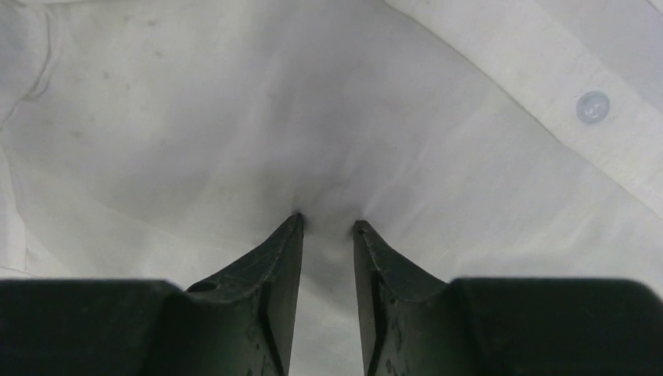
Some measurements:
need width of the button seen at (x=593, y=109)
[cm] 1.3 cm
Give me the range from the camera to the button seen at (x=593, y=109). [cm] 13.1 cm
